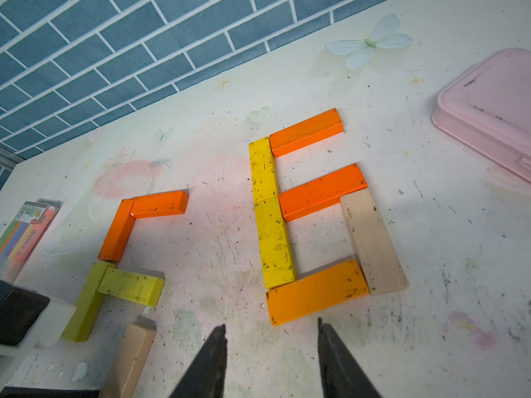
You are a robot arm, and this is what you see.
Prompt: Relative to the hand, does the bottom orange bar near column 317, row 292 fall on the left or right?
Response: Right

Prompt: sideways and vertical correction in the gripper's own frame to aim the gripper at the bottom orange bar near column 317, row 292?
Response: 1.7 inches right; 2.4 inches down

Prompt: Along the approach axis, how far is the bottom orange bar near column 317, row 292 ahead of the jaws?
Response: Approximately 3.2 inches

